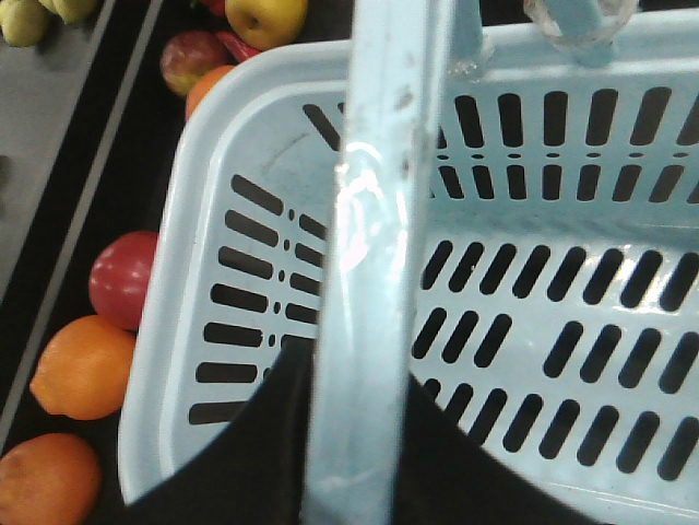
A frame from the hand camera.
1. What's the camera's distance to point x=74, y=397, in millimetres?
~490 mm
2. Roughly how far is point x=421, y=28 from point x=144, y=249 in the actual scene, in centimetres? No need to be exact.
~46 cm
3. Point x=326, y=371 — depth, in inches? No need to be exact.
~3 in
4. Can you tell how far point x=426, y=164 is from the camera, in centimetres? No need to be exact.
~8 cm
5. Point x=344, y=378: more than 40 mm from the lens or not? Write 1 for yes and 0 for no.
1
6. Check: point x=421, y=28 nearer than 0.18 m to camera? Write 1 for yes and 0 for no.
1
